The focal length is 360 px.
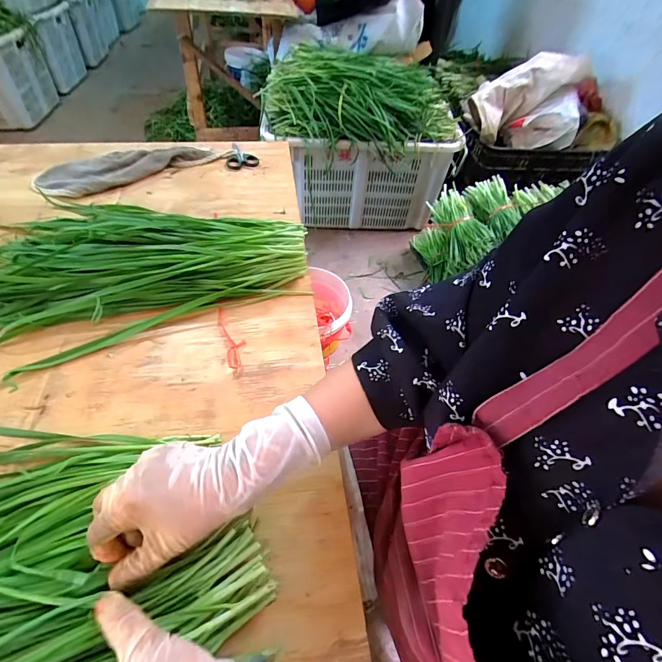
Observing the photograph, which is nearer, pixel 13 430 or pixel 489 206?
pixel 13 430

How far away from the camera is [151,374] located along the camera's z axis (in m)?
0.415

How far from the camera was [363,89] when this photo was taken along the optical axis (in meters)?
1.194

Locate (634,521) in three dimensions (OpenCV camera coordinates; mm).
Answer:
(129, 81, 154)

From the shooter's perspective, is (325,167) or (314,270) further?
(325,167)

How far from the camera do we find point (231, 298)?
48.5 centimetres

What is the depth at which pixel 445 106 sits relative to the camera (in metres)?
1.378

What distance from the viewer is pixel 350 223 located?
4.963ft

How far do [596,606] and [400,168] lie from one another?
1.360 metres

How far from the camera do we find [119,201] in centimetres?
62.0

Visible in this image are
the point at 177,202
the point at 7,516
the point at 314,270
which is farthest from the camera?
the point at 314,270

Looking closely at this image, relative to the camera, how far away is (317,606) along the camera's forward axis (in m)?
0.291

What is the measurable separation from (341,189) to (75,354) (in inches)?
46.06

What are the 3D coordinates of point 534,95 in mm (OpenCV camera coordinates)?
(786, -912, 1395)

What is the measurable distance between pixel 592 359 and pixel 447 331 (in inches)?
4.05

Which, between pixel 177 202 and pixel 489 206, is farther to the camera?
pixel 489 206

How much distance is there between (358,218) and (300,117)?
1.428ft

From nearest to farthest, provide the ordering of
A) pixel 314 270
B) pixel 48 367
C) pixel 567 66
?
pixel 48 367, pixel 314 270, pixel 567 66

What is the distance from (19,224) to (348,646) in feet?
2.333

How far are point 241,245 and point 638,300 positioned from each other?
1.378ft

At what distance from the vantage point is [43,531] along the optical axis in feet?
0.956

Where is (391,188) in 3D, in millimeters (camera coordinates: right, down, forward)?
(229, -545, 1376)

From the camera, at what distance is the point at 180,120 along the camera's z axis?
6.629ft
